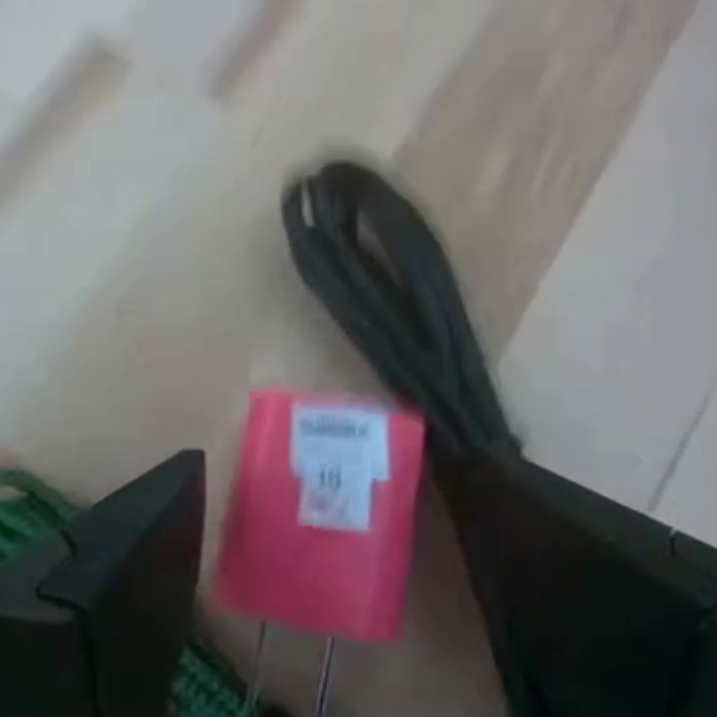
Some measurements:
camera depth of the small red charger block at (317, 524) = 4.2 inches.
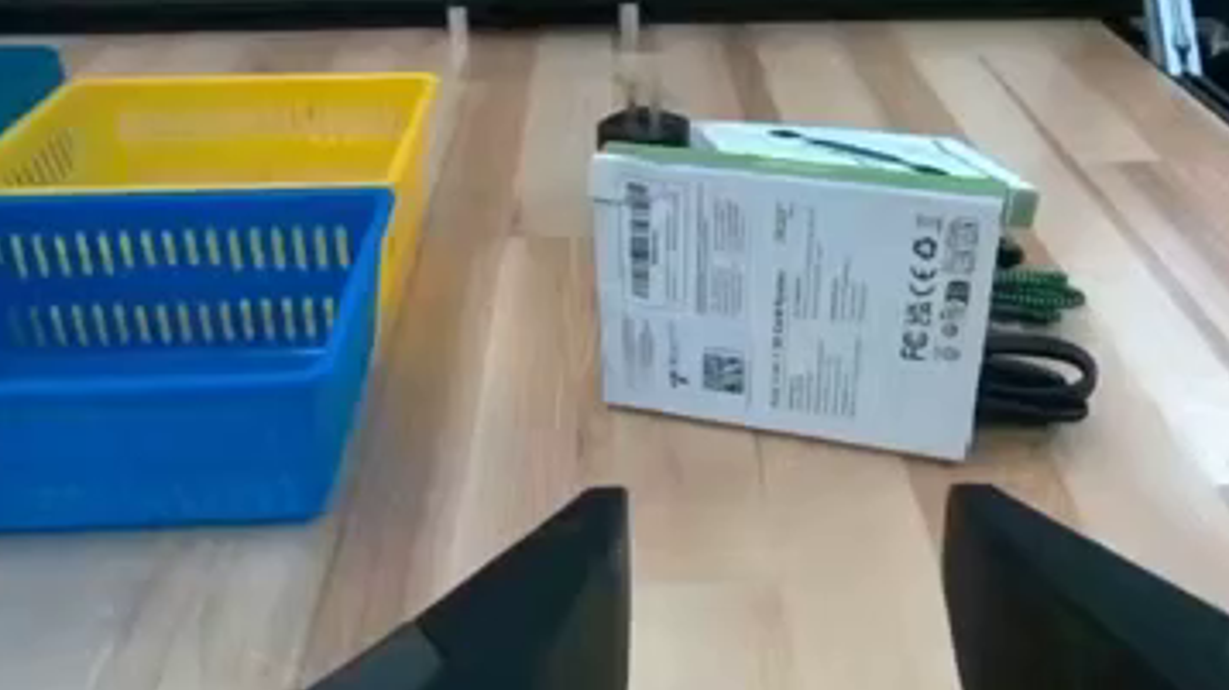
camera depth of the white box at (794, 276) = 12.8 inches.
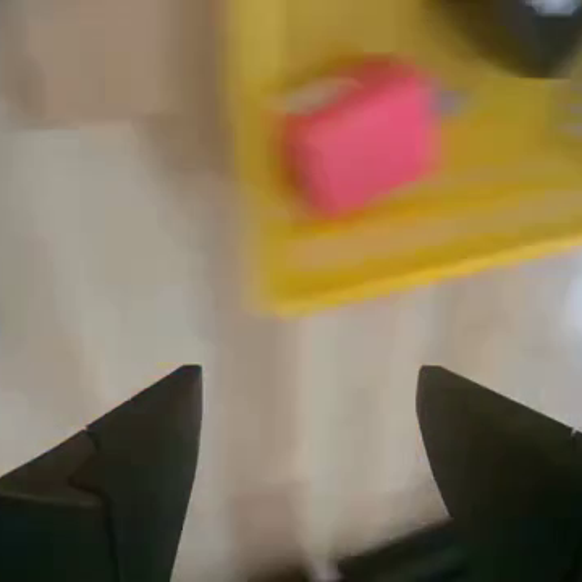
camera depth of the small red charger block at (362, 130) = 5.7 inches.
